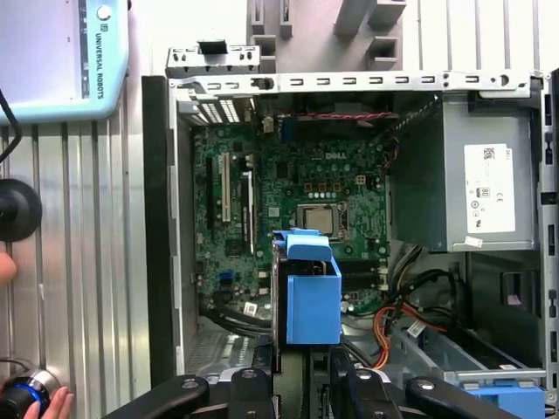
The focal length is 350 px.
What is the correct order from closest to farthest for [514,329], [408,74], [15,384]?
[408,74] → [514,329] → [15,384]

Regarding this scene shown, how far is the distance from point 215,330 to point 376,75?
35.2 cm

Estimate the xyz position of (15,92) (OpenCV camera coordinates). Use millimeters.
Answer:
(-329, -150, 425)

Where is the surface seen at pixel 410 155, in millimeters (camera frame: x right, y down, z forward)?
(144, -64, 377)

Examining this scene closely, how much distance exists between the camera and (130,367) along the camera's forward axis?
0.457m

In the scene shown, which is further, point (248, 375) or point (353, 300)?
point (353, 300)

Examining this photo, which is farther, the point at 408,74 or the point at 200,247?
the point at 200,247

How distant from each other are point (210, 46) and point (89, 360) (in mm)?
421

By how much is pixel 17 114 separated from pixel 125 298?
0.873 feet

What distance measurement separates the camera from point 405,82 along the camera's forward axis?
28.5cm

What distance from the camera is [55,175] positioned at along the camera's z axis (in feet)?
1.487

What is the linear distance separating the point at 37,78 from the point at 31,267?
24.2cm

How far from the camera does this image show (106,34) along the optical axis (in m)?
0.413

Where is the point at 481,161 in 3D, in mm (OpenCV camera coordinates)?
(178, -46, 301)

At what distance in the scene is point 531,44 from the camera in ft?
1.516

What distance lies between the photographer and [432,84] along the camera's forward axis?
28.5cm

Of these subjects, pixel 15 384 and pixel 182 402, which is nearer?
pixel 182 402

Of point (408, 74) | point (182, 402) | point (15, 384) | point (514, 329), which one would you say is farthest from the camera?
point (15, 384)

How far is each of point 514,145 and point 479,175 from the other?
40mm

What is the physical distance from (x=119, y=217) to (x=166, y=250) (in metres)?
0.210

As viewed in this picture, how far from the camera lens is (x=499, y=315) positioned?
1.229 ft

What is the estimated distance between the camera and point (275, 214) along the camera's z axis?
1.437ft

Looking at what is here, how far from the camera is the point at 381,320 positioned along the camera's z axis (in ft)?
1.398
